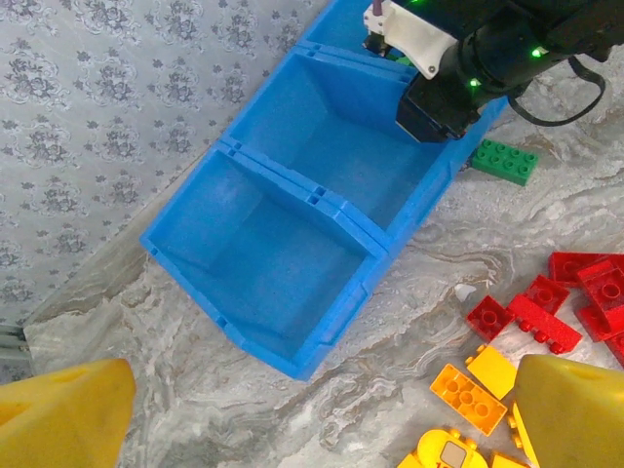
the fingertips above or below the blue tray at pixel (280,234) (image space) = below
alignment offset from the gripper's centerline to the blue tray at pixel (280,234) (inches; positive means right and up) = [-2.1, -5.7]
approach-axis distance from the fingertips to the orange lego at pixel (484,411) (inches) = 7.1
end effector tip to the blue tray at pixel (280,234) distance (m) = 0.416
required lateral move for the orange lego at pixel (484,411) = right
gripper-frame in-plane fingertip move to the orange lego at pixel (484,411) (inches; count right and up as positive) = [6.0, -9.1]
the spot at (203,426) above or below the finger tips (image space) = below
